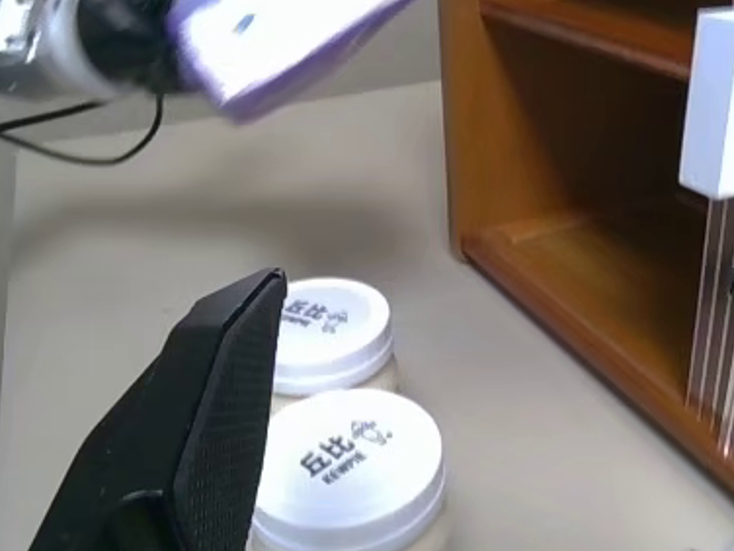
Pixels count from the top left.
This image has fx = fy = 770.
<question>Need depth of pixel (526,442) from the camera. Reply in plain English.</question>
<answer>The distance between the camera and pixel (526,442) comes out to 0.331 metres.</answer>
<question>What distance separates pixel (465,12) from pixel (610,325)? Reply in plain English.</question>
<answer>A straight line from pixel (465,12) to pixel (610,325) would be 0.172 metres long.</answer>
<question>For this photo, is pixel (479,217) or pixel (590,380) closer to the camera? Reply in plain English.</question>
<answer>Between pixel (479,217) and pixel (590,380), the one more in the foreground is pixel (590,380).</answer>
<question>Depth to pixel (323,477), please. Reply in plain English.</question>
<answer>The depth of pixel (323,477) is 0.200 metres.</answer>
